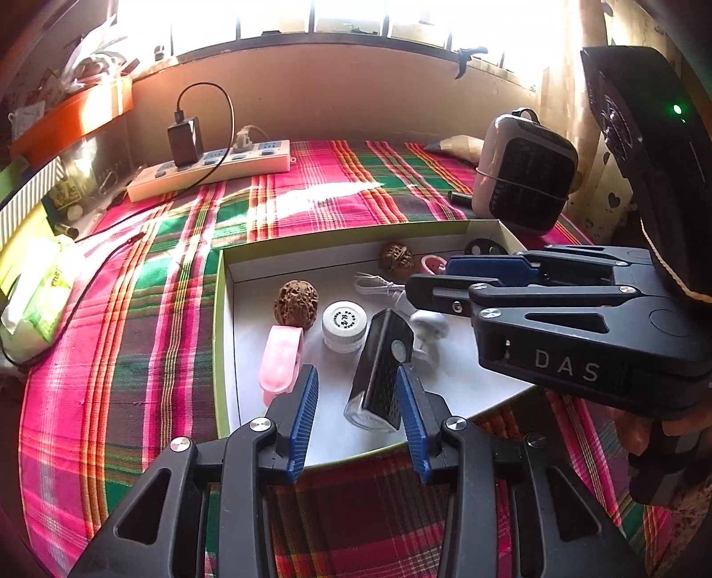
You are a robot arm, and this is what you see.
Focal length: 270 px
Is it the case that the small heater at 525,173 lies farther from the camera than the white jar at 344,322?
Yes.

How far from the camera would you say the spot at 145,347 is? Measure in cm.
Roughly 15.5 centimeters.

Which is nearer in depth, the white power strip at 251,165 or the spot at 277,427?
The spot at 277,427.

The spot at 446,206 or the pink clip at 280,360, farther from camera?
The spot at 446,206.

